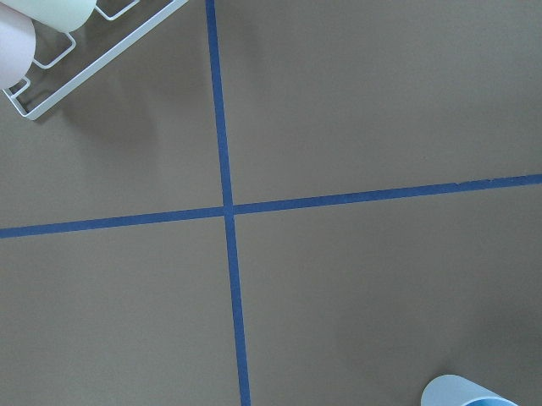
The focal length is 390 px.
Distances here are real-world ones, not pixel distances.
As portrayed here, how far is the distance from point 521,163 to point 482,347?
187 millimetres

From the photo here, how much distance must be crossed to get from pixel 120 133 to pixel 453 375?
16.24 inches

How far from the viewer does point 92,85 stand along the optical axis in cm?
42.4

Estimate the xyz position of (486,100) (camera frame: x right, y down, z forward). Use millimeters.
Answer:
(219, -107, 401)

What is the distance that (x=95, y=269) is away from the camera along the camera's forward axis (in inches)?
16.22

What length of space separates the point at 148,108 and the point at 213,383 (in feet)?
0.96

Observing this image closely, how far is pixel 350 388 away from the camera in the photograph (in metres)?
0.39

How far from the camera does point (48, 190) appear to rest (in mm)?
420

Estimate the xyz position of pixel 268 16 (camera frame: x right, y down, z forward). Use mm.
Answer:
(-3, -201, 419)

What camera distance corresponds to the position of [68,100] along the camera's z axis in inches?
16.72

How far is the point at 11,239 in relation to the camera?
41.9cm

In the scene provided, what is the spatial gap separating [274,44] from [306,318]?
0.942ft

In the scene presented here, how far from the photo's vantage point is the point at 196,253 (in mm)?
407

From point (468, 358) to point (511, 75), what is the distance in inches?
11.35

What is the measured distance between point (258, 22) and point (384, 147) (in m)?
0.19

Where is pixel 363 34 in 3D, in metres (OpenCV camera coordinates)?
(0.097, -0.180, 0.412)

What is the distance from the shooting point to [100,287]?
41.1 cm

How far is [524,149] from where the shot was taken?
15.59 inches
